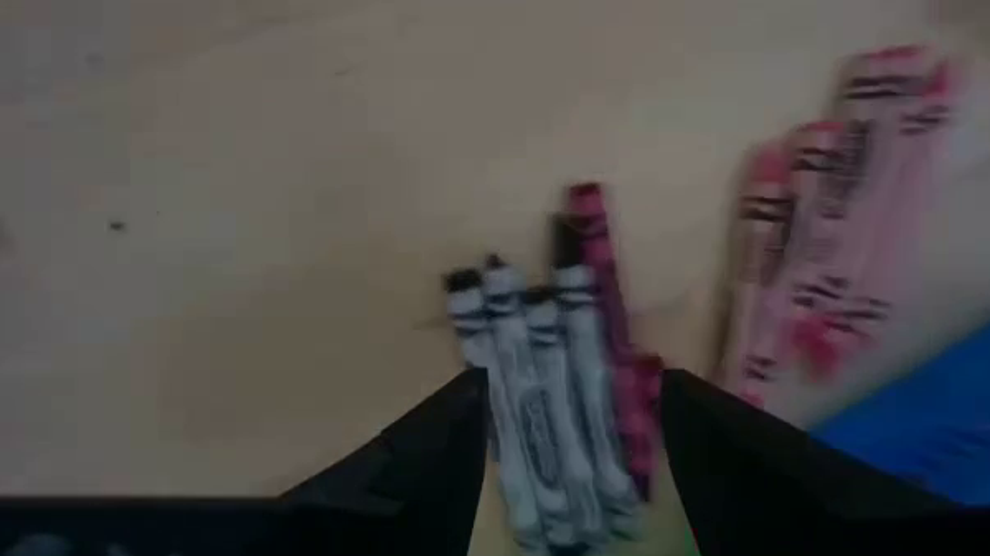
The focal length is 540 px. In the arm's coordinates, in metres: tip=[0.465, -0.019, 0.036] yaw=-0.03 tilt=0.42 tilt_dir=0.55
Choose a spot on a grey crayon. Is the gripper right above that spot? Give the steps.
Grey crayon: at (538, 297)
Spot straight below the gripper: (530, 363)
Offset right in the image ≈ 0.003 m
Offset up in the image ≈ 0.016 m
Image right, in the arm's axes = (cos(yaw), sin(yaw)) = (cos(-0.03), sin(-0.03)) = (1.000, -0.030)
Image up, in the arm's axes = (-sin(yaw), cos(yaw)) = (0.030, 1.000)
Move = offset right · image right + offset up · image up = 0.003 · (1.000, -0.030) + 0.016 · (0.030, 1.000) = (0.003, 0.016) m
Goal = tip + move = (0.465, -0.019) + (0.003, 0.016) = (0.468, -0.003) m
Length of the move = √(0.003² + 0.016²) = 0.016 m
Lined up (within 0.02 m)? 0.016 < 0.02, so yes
